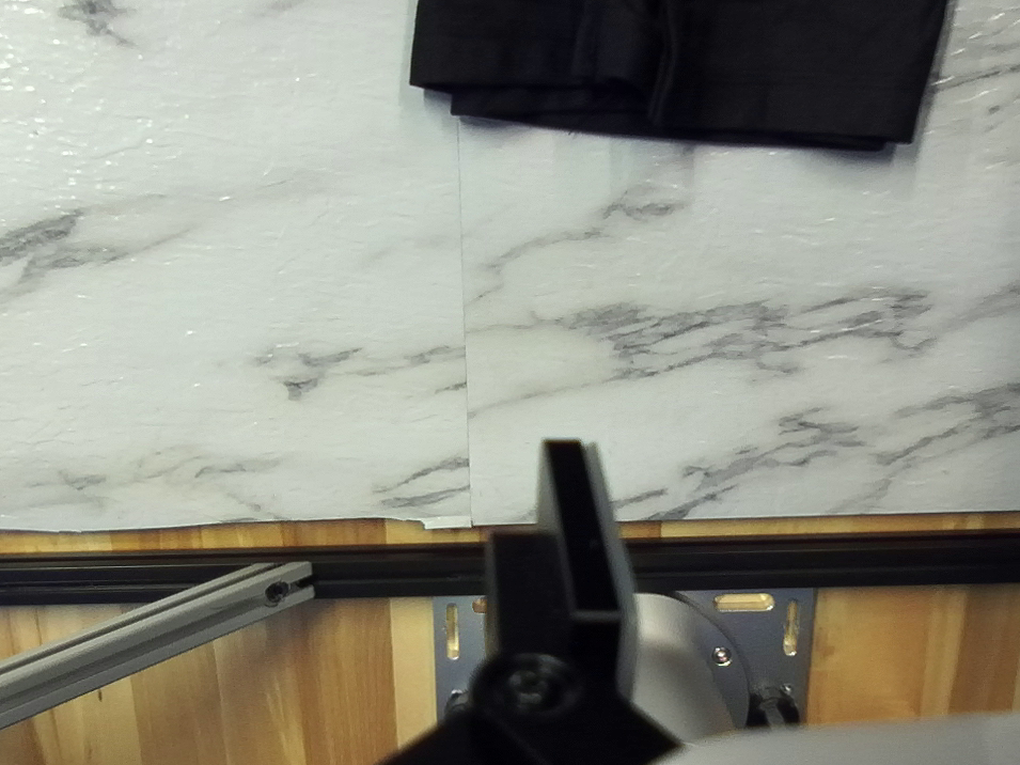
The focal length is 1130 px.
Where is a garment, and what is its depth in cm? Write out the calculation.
Location: (711, 11)
Opposite edges: (417, 15), (942, 15)
Apparent size = 942 − 417 = 525 px
Physical size ≈ 20.8 cm
Distance = focal length × physical size / apparent size = 1130 × 20.8 / 525 = 44.8 cm
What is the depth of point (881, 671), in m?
0.57
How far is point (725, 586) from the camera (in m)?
0.54
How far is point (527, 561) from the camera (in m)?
0.13
